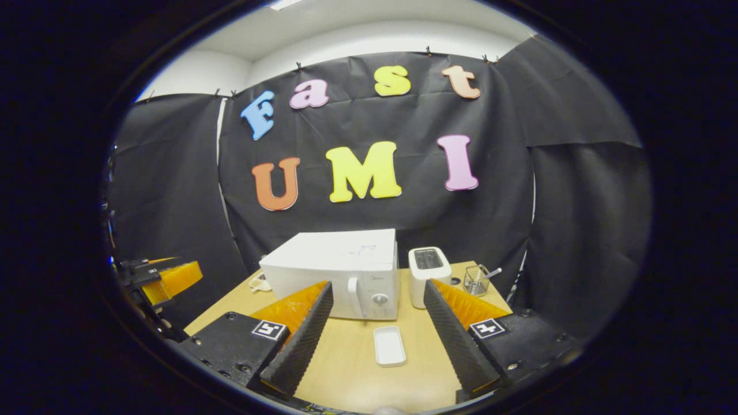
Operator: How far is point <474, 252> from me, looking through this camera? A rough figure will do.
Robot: It's about 87 cm away.
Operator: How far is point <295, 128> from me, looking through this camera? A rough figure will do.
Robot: It's 83 cm away.
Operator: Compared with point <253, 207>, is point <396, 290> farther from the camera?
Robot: No
